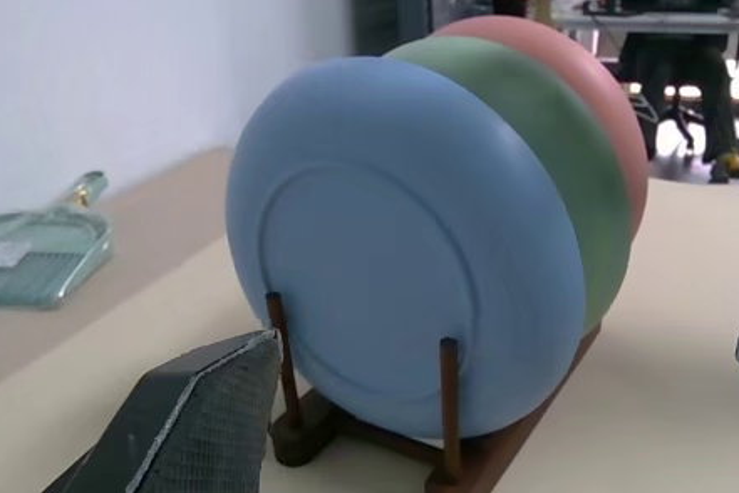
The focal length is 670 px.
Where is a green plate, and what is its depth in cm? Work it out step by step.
Location: (518, 89)
Endpoints: (455, 36), (625, 272)
Size in the image = √((625 - 455)² + (272 - 36)²) = 291 px
True size ≈ 14.3 cm
Depth = focal length · true size / size in the image = 670 · 14.3 / 291 = 32.9 cm
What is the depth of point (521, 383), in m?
0.283
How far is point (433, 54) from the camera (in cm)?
31.4
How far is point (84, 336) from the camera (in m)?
0.469
